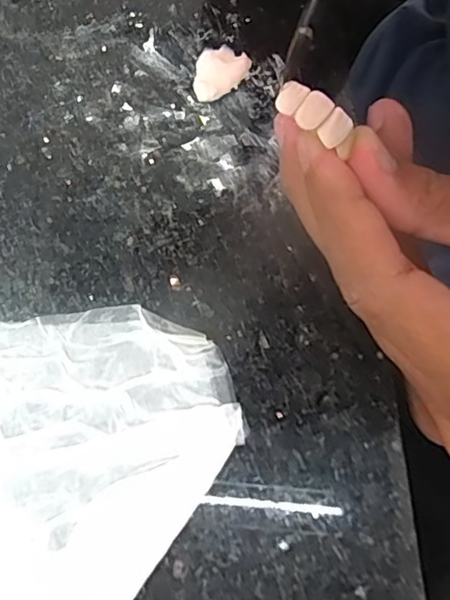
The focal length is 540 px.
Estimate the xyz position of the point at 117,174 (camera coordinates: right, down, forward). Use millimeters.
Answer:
(-34, -40, 167)

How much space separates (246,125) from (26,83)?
0.078 metres

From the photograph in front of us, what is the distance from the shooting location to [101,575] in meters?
0.151

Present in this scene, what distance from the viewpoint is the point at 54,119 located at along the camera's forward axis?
0.166 m

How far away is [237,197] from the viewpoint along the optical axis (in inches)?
6.79

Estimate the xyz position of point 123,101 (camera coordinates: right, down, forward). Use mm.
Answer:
(-33, -67, 171)

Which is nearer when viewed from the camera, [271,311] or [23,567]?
[23,567]

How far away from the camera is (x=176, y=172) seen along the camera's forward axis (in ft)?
0.560

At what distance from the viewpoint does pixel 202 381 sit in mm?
163

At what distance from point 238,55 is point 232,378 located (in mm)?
106

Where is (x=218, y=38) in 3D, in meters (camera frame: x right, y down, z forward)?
(0.000, -0.093, 0.180)

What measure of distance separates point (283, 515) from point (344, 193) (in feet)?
0.269

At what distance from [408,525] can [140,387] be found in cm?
7.1

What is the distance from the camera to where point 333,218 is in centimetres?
14.7

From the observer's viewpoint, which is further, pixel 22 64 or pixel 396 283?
pixel 22 64

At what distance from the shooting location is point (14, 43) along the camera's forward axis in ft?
0.547

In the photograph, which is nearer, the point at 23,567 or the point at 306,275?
the point at 23,567

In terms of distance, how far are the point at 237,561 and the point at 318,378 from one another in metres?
0.048

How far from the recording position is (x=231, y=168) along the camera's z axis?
0.173 metres

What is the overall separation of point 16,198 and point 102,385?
6.1 centimetres

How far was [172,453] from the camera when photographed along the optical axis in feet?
0.521
